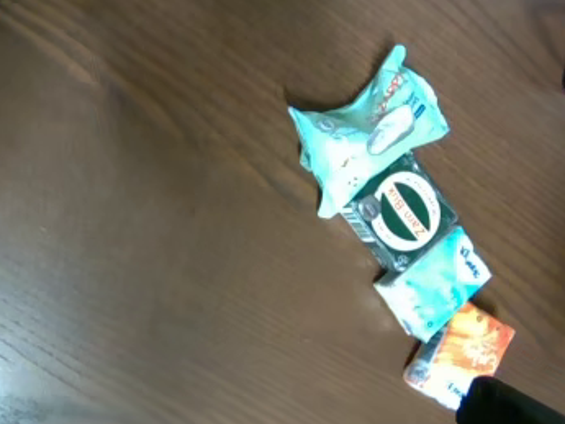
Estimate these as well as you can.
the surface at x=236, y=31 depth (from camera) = 15 in
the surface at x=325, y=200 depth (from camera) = 15 in
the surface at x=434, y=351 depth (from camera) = 16 in
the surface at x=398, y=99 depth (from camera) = 15 in
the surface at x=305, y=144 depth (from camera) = 15 in
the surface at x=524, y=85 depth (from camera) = 18 in
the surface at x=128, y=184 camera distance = 13 in
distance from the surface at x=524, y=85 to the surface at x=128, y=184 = 13 in
